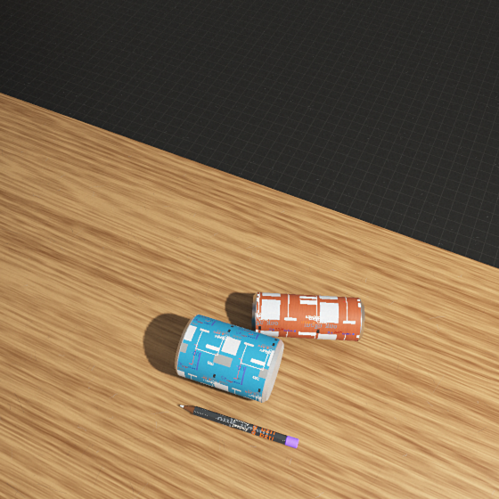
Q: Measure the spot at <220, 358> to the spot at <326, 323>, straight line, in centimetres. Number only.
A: 13.7
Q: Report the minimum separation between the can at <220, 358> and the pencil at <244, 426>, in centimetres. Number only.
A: 2.6
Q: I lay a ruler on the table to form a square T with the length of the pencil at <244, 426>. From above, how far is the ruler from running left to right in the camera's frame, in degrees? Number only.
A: 72
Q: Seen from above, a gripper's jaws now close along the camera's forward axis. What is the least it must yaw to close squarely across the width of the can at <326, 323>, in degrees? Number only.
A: 4
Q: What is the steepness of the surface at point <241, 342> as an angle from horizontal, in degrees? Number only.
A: 9
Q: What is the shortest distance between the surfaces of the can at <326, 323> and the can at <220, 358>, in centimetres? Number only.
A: 0.8
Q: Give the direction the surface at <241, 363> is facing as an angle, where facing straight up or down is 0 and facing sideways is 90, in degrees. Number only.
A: 26
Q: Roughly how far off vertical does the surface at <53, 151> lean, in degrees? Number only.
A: 90
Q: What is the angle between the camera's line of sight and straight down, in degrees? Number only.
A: 35
